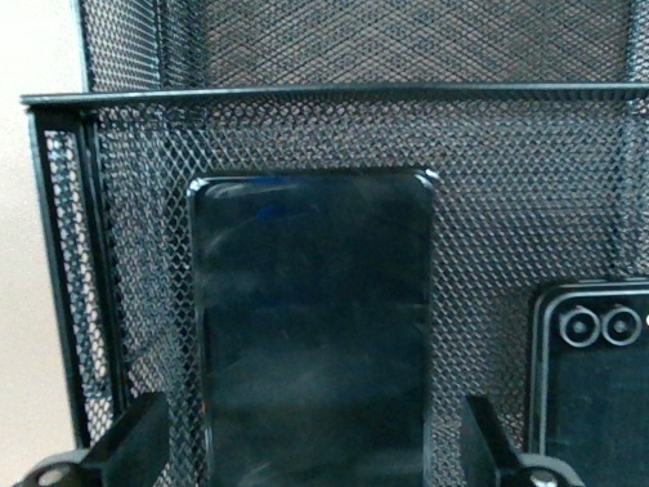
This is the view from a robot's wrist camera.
Q1. In this picture, how far from the camera is the long black slab phone at (310, 302), in inches? Digits only.
A1. 5.8

Q2. Camera-to-point (258, 333) range, in inches? Digits only.
A2. 5.9

Q3. Point (9, 303) is it farther from camera than point (430, 308)?
A3. yes

Q4. Camera distance of point (229, 419), in inches? Digits only.
A4. 6.2

Q5. what depth is point (106, 354) at
In inches, please. Digits only.
A5. 6.3

Q6. Which sits closer to the camera, point (390, 1) or point (318, 351), in this frame?
A6. point (318, 351)

